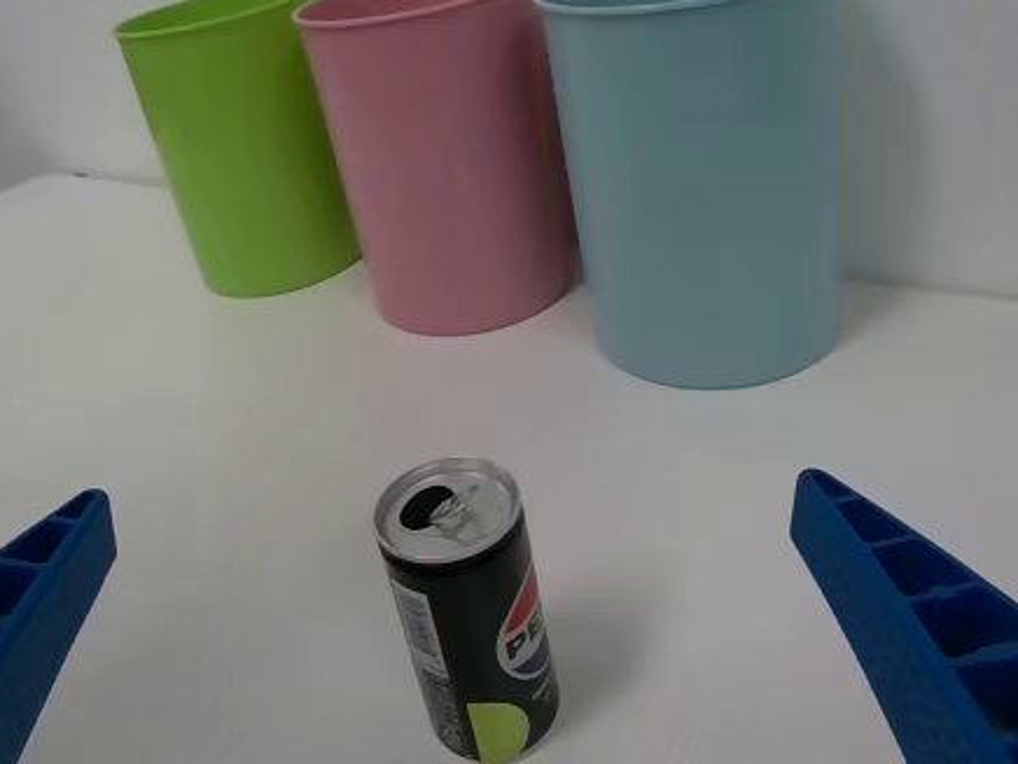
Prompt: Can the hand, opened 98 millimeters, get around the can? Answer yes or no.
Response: yes

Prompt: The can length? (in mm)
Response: 114 millimeters

